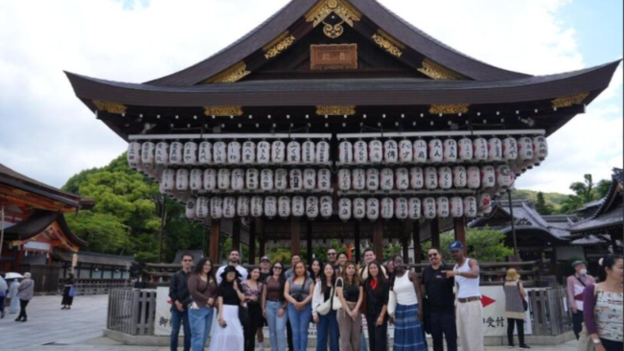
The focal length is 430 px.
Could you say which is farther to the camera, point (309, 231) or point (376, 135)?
point (309, 231)

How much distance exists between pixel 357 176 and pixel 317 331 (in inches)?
192

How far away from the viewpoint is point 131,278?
48.3 feet

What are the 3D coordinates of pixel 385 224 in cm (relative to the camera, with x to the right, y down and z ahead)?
(310, 206, 1814)

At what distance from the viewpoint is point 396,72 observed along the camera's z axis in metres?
13.4

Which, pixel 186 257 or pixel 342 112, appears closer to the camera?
pixel 186 257

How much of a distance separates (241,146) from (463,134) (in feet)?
19.6

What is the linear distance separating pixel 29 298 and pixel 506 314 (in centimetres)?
1540

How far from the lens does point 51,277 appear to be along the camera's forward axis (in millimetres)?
29328

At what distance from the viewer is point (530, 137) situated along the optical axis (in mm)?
11633

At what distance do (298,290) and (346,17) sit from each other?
8.72 metres

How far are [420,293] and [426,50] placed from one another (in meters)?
7.98

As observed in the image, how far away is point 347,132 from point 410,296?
20.7ft

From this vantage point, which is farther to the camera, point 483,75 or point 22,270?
point 22,270

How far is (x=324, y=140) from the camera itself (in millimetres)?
11797

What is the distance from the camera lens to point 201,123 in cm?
1203

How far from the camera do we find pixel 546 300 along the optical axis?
10250 millimetres

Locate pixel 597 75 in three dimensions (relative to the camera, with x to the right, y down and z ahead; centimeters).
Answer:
(713, -250, 1076)

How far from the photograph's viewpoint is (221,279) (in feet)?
25.0

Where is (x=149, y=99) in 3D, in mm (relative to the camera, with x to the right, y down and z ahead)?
(-4225, -1971, 11180)

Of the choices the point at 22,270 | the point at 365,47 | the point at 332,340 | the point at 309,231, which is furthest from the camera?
the point at 22,270

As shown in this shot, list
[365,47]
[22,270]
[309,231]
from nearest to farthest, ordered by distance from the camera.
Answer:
[365,47] → [309,231] → [22,270]

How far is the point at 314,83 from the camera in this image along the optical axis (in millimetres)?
12984
